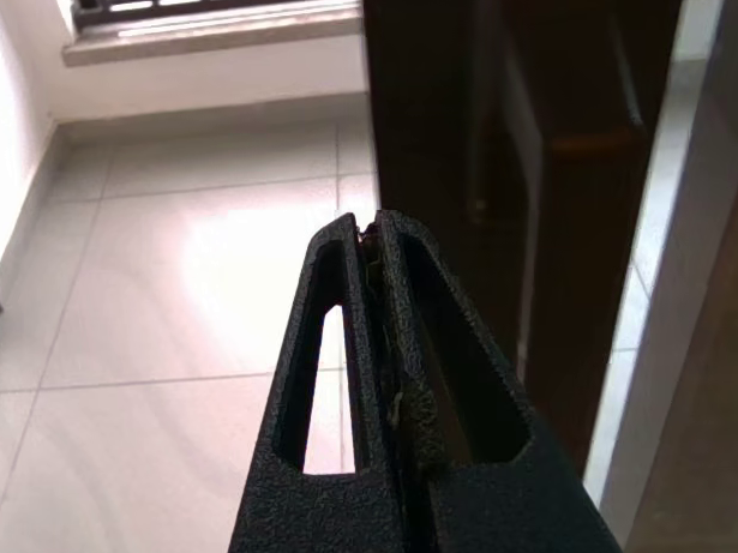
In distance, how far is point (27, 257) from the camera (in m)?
1.546

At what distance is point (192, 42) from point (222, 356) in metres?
0.826

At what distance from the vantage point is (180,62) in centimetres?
181.1

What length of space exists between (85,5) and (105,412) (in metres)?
1.134

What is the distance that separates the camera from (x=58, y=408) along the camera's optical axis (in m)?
1.295

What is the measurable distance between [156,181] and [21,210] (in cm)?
31.5

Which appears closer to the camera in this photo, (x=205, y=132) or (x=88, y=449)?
(x=88, y=449)

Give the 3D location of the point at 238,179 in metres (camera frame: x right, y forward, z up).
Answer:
(-0.289, 1.650, 0.213)

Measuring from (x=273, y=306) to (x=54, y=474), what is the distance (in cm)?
46.6

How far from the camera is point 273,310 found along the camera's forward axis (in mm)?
1407

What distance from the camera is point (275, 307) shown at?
1.409 meters

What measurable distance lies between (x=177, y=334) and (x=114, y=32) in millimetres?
870

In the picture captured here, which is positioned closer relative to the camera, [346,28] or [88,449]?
[88,449]

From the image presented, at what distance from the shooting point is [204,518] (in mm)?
1155

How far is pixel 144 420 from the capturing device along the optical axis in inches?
49.91

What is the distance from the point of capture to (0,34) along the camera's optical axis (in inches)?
68.40

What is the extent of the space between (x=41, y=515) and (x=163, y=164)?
819 millimetres

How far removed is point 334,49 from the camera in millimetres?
1785

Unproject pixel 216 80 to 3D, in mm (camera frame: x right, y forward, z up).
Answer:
(-376, 1839, 477)

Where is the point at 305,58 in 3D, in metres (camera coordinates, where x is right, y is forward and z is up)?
(-0.157, 1.799, 0.516)
